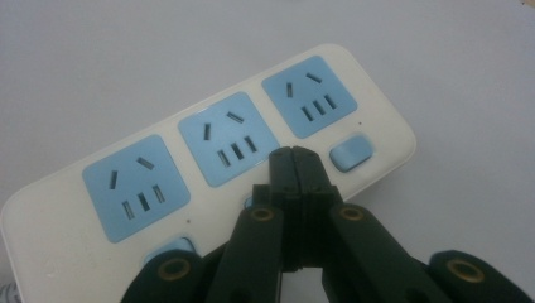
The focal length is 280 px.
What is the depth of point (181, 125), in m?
0.12
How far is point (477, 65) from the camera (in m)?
0.17
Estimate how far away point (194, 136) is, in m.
0.12
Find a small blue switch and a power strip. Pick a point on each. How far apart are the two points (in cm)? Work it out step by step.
Small blue switch: pixel (351, 152), depth ≈ 11.6 cm
Power strip: pixel (150, 197), depth ≈ 10.7 cm
Offset in the image plane ≈ 8.3 cm
Depth offset = 11.6 − 10.7 = 0.9 cm
Total distance = √(offset in the image plane² + depth offset²) = √(8.3² + 0.9²) = 8.3 cm
